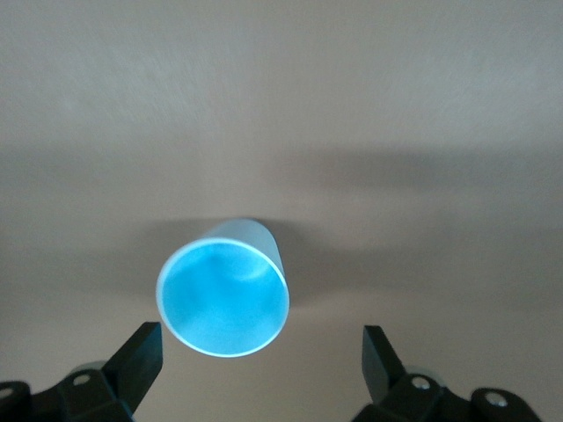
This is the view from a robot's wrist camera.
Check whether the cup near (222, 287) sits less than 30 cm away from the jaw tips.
Yep
